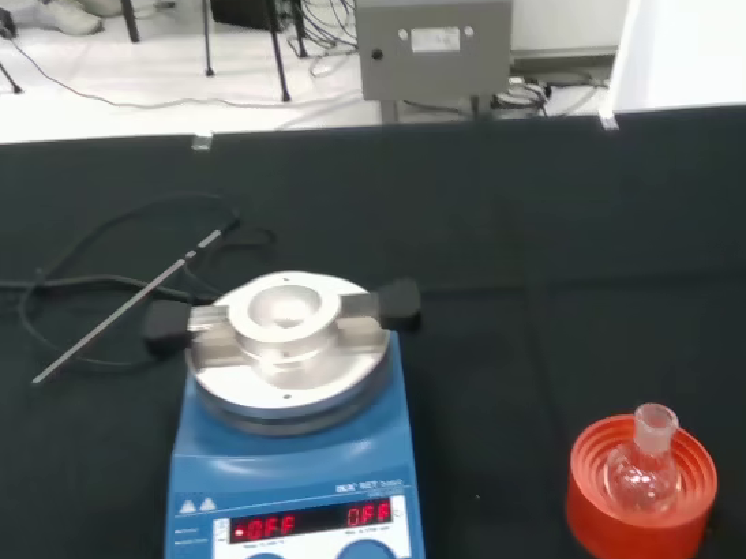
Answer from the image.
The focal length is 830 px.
### How long is the flask seen at (643, 466) physically?
It's about 7.2 cm long.

### What's the grasp width for the flask seen at (643, 466)?
That'd be about 4.3 cm.

### Distance from the stand seen at (638, 547) to the flask seen at (643, 466)?
Around 5.0 cm.

